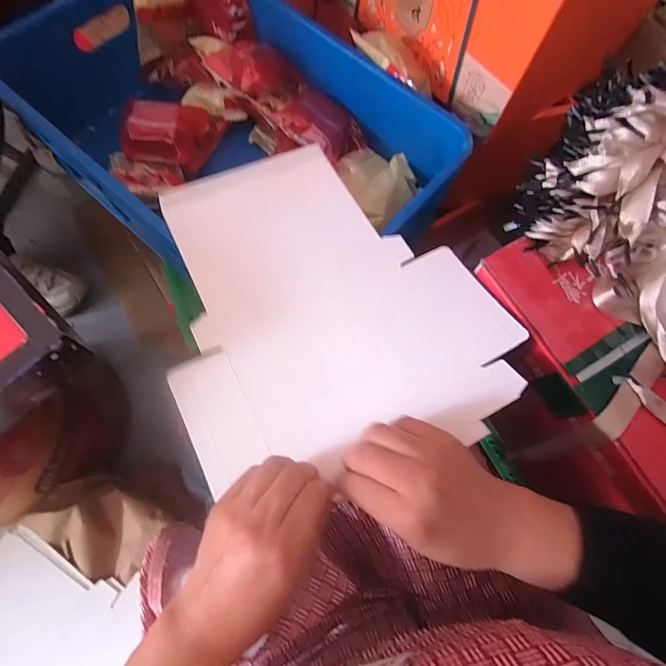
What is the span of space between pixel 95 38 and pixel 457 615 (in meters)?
0.822

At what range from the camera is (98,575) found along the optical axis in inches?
20.39

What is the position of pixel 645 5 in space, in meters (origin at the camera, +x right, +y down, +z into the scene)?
(0.380, -0.398, 0.468)

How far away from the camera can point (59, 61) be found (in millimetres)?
529

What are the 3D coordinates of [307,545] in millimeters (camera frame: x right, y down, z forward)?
(-15, 127, 230)

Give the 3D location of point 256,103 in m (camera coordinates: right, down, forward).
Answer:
(-0.111, -0.333, 0.561)

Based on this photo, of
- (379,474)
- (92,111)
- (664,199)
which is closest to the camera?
(379,474)

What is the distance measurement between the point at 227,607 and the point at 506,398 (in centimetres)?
24.2

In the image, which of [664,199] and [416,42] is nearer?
[664,199]

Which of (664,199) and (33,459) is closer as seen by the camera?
(664,199)

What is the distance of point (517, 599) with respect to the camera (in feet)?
1.018

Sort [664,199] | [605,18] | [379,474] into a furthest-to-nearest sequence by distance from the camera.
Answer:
[605,18] > [664,199] > [379,474]

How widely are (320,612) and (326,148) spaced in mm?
516

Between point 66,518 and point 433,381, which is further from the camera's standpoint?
point 66,518

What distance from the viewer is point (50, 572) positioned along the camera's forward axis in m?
0.520

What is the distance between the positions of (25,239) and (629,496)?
110.2 cm

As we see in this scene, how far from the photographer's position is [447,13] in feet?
1.487

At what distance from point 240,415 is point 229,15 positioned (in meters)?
0.571

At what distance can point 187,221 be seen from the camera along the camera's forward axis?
0.388m

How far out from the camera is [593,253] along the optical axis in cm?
33.3

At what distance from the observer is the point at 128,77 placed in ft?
2.031

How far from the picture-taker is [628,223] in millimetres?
321

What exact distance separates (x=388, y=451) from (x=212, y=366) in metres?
0.179
